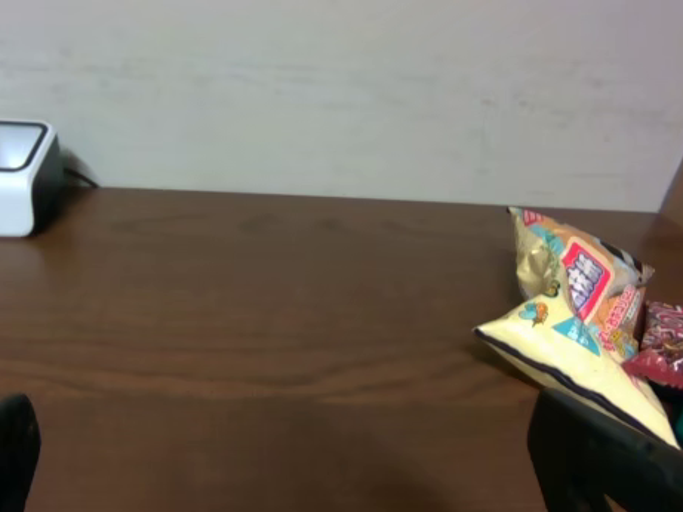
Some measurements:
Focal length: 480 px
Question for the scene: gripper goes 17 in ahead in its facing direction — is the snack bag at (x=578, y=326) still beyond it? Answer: no
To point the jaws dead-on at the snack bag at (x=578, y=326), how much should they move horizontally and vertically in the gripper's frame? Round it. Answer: right by 0.20 m / down by 0.10 m
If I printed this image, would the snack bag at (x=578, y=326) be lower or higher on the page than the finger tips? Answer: higher
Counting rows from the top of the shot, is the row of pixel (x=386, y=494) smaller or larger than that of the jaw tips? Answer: larger
